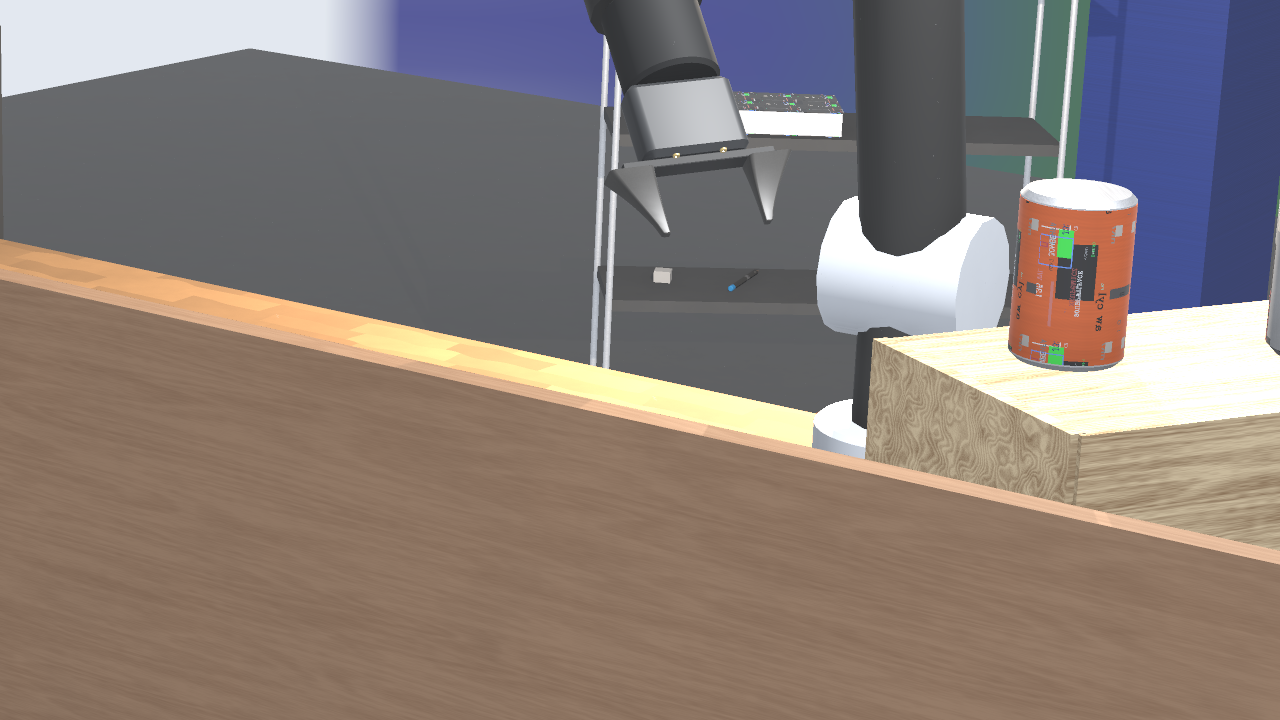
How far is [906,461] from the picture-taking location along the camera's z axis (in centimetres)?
194.6

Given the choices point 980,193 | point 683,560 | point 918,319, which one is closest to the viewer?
point 683,560

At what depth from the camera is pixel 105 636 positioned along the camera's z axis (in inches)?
75.71

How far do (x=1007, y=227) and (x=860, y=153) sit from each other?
14.142ft

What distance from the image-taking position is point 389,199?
6.54 metres

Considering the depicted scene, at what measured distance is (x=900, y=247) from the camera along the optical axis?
90.20 inches

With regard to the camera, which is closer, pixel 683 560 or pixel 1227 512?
pixel 683 560

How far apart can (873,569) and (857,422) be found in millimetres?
750

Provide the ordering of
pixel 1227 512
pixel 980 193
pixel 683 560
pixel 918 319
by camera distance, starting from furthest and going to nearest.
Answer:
1. pixel 980 193
2. pixel 918 319
3. pixel 1227 512
4. pixel 683 560

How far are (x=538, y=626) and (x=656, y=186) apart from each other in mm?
396

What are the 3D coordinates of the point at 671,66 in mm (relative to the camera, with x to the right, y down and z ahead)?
(21, -197, 2044)

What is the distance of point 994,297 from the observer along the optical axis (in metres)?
2.34

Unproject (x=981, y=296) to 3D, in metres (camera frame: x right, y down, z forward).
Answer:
(0.261, -0.048, 2.319)

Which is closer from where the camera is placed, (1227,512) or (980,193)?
(1227,512)

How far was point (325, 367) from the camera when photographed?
1782 millimetres

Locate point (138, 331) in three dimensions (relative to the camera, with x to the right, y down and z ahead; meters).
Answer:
(-0.306, -0.017, 1.854)

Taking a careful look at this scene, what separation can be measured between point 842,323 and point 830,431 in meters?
0.08

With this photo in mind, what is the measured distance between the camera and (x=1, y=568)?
1.96m

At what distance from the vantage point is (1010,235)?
6476 millimetres

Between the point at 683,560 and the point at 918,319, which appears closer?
the point at 683,560

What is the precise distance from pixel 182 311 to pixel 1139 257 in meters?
2.95

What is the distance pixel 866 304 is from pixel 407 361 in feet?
2.06

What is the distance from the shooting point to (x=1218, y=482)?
6.040ft
